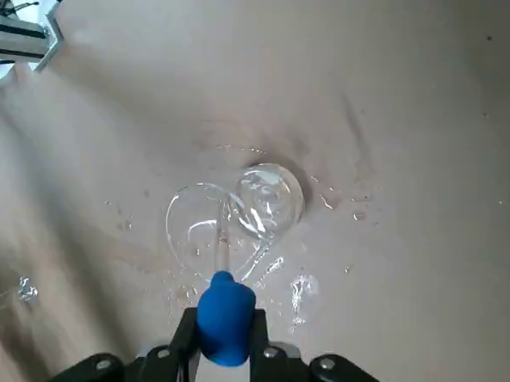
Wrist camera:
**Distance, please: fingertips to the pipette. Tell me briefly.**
approx 2.4cm

